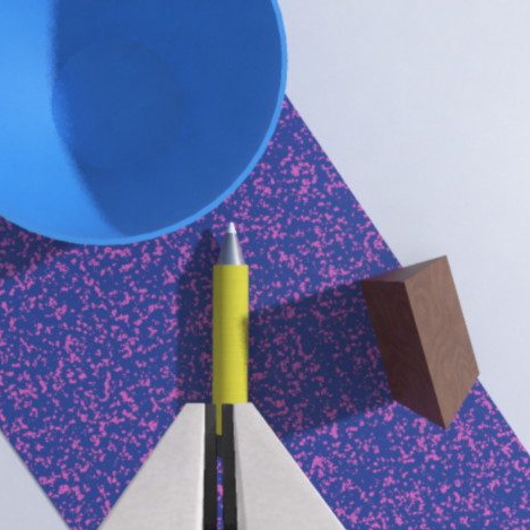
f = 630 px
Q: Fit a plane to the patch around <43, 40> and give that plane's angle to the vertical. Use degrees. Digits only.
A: 46
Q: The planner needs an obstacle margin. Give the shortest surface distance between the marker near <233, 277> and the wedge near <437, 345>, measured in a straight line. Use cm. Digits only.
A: 5.8
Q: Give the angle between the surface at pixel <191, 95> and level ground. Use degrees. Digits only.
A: 40
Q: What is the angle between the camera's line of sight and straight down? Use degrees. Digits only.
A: 8
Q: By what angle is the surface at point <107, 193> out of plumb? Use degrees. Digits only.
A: 44
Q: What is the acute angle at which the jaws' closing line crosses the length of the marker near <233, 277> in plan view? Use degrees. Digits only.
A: 89
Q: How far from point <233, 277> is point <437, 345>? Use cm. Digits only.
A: 9.6
